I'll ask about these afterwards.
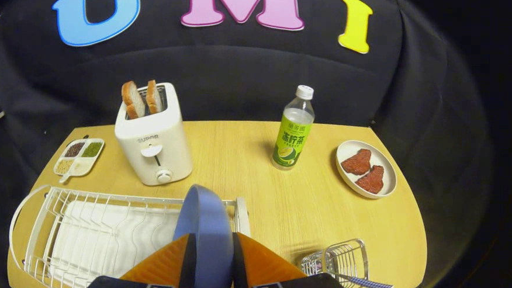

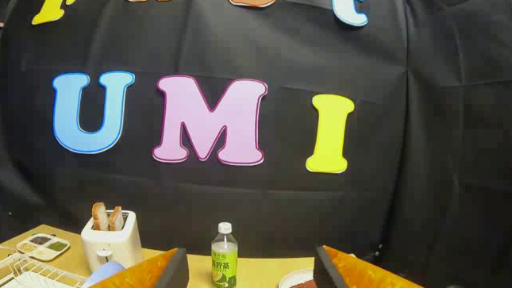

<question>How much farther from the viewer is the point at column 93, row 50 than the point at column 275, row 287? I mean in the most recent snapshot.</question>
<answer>About 0.165 m.</answer>
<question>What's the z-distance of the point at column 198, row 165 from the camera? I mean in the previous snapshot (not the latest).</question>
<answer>Roughly 0.424 m from the viewpoint.</answer>
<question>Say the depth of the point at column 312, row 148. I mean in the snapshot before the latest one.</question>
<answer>It's roughly 0.513 m from the lens.</answer>
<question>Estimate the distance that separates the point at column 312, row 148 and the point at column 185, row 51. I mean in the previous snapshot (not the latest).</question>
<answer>They're about 0.450 m apart.</answer>
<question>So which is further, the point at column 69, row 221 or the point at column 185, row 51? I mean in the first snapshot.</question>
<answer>The point at column 185, row 51 is further away.</answer>
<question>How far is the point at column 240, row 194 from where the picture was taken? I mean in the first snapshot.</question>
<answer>The camera is 0.375 m from the point at column 240, row 194.</answer>
